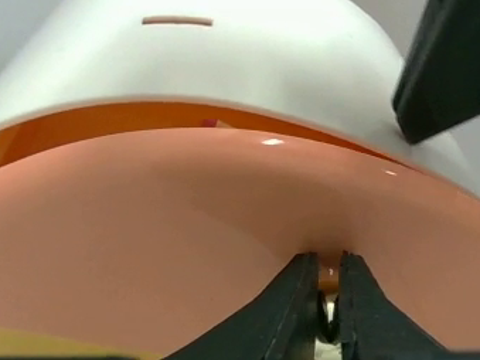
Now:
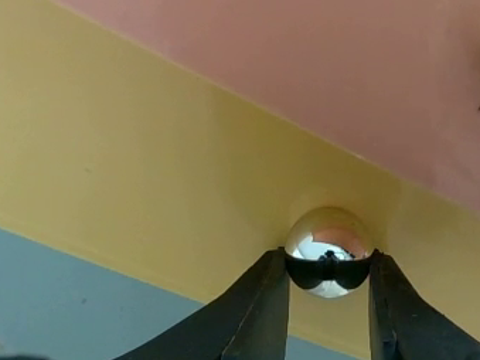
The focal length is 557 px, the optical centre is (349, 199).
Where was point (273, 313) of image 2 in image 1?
on the gripper
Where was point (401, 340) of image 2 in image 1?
on the gripper
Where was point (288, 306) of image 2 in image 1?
on the gripper
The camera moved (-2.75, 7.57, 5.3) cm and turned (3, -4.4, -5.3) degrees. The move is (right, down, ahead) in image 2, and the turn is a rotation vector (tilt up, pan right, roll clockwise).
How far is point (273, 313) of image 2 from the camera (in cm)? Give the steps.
Same point in image 1: it moves with the camera, so can't triangulate
Depth ≈ 10.0 cm
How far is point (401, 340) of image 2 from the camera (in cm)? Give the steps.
Same point in image 1: it moves with the camera, so can't triangulate
Depth ≈ 8.6 cm
